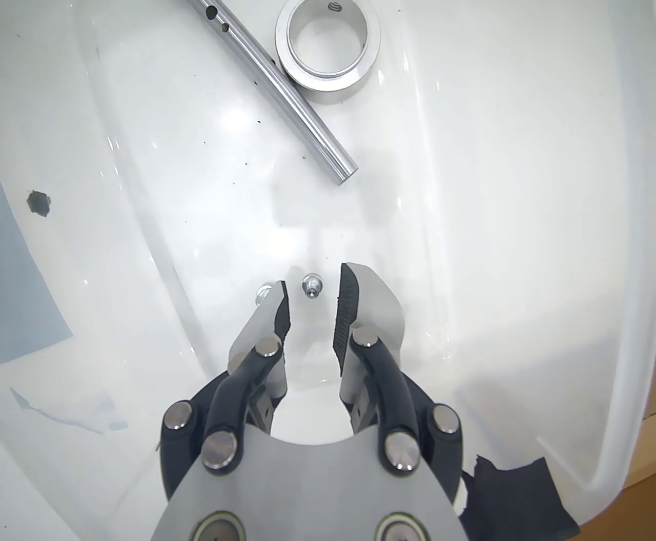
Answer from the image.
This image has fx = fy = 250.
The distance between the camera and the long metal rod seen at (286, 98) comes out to 129 mm.
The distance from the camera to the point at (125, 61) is 127 mm.
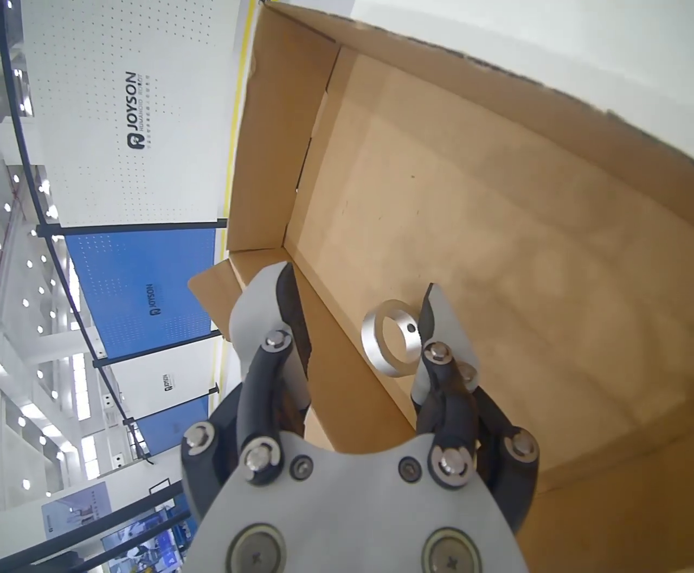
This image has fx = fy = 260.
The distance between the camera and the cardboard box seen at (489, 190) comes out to 133 mm.
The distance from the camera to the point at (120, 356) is 2126 mm.
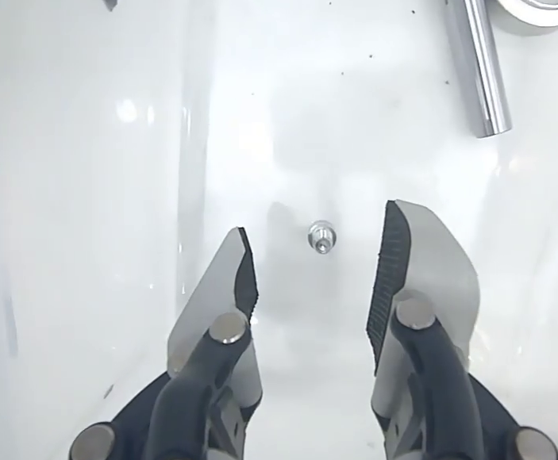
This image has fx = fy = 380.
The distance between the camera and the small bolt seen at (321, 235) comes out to 174 mm.
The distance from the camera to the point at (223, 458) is 65 mm.
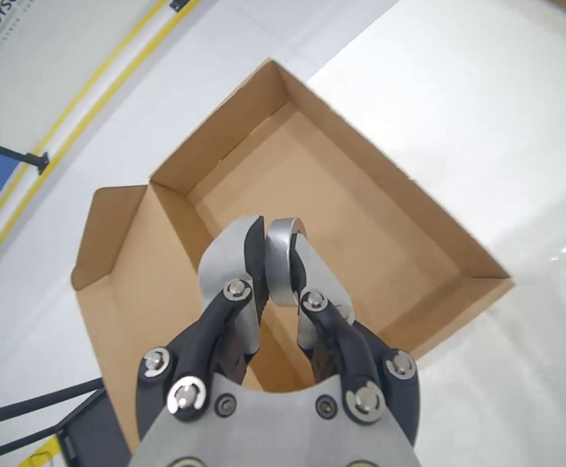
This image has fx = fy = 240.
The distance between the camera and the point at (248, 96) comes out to 289 mm.
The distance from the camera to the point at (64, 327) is 1103 mm.
